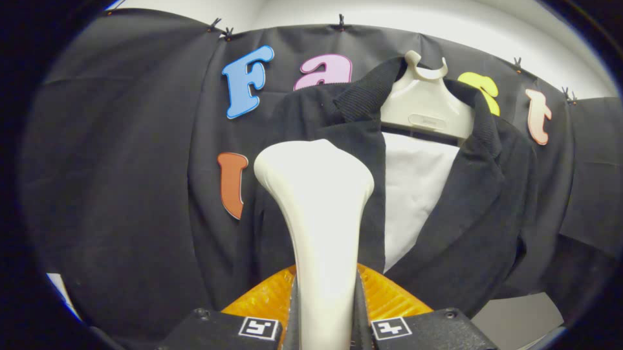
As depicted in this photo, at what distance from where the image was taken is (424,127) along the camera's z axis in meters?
0.204

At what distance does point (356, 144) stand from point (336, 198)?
0.094 m

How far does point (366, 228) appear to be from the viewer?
0.642ft

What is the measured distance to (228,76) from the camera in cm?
70.6

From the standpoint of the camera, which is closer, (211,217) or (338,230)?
(338,230)

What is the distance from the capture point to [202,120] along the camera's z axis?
692mm

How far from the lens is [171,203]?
0.642 metres

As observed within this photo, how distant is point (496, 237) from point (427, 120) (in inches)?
7.33

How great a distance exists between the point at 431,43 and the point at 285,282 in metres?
0.957

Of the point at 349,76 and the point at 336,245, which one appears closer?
the point at 336,245

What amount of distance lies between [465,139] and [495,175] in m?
0.061

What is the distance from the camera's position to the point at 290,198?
128 mm

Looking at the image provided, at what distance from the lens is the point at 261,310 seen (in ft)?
0.251

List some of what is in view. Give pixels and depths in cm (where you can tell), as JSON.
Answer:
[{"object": "dark jacket", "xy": [473, 205], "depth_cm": 16.8}, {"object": "garment steamer", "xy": [316, 238], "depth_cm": 11.5}, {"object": "pale hanger", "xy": [425, 105]}]

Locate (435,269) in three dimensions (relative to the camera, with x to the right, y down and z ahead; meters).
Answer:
(0.134, 0.119, 0.176)

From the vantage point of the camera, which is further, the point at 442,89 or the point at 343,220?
the point at 442,89

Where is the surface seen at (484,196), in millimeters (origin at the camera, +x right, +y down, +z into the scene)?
(184, 25, 165)

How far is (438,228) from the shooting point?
17.5 centimetres
